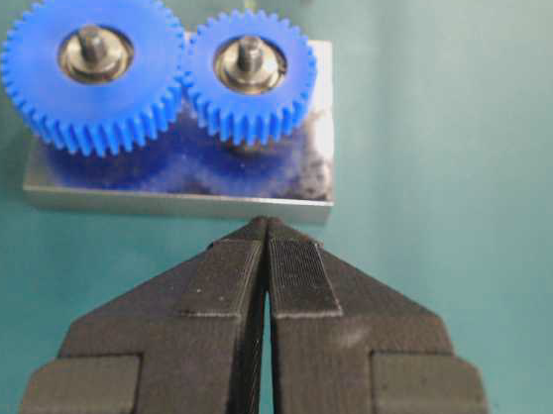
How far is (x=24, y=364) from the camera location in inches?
11.00

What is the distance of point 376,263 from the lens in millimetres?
309

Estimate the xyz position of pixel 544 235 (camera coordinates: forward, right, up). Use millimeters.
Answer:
(321, 137, -14)

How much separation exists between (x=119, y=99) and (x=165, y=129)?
0.025 metres

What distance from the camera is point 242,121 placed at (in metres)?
0.268

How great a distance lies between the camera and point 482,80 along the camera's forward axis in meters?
0.359

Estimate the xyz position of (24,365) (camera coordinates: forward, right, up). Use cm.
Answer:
(27.9, -11.2, -7.1)

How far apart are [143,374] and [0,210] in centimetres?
25.9

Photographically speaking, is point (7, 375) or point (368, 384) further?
point (7, 375)

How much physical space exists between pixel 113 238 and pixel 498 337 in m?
0.191

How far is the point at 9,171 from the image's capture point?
318mm

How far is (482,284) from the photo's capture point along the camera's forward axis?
30.8cm

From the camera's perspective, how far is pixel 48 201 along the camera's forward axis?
0.993 feet

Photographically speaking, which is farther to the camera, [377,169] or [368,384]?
[377,169]

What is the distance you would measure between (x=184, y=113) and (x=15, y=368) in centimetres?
14.3

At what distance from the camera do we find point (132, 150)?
0.306 metres

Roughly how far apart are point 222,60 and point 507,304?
0.584ft

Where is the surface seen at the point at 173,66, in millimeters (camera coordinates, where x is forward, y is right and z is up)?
(273, -44, 61)

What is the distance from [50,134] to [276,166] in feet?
0.343

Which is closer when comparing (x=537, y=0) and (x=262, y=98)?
(x=262, y=98)

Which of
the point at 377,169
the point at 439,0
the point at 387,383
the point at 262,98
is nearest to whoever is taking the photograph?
the point at 387,383

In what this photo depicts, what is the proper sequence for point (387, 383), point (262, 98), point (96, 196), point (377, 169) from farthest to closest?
point (377, 169) > point (96, 196) > point (262, 98) > point (387, 383)

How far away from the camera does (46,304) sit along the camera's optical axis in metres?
0.291
